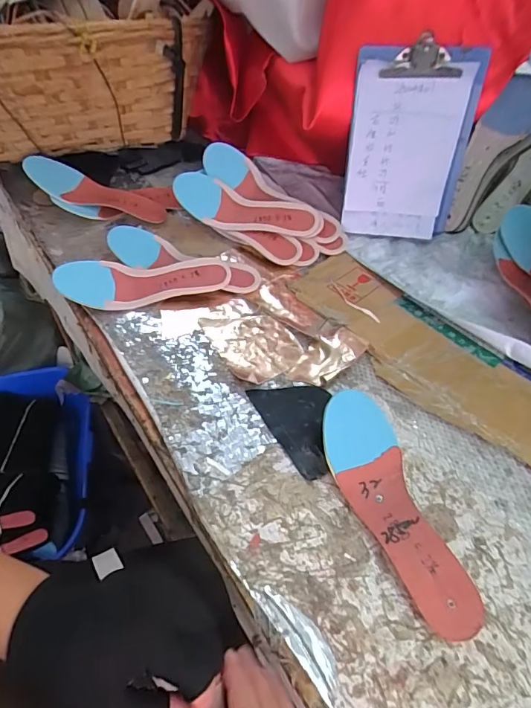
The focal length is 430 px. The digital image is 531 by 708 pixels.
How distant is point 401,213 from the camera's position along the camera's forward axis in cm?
58.6

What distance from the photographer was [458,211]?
60.7 centimetres

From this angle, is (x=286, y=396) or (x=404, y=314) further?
(x=404, y=314)

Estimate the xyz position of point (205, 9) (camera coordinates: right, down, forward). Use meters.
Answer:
(-0.088, -0.509, 0.637)

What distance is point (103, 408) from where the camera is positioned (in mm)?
1085

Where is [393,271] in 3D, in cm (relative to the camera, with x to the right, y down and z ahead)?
(16.4, -10.5, 55.0)

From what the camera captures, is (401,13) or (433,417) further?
(401,13)

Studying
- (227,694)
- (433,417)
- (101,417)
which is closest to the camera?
(227,694)

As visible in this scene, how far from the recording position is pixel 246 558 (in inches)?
13.48

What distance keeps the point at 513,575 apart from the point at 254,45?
2.383 feet

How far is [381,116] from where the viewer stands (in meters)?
0.52

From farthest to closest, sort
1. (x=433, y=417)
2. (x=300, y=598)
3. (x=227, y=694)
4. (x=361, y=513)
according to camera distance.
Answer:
(x=433, y=417) > (x=361, y=513) > (x=300, y=598) > (x=227, y=694)

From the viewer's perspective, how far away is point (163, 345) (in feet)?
1.61

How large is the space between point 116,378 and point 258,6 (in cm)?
49.4

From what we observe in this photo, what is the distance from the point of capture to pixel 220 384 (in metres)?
0.46

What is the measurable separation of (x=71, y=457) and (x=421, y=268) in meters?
0.95

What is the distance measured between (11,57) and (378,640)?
74.1 centimetres

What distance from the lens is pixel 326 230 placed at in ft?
1.98

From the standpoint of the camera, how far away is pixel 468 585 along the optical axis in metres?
0.33

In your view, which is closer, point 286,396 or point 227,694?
point 227,694

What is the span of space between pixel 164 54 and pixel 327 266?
36.5cm

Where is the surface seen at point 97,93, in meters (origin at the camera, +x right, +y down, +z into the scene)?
(-0.231, -0.359, 0.595)

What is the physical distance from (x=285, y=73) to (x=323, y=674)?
0.70 meters
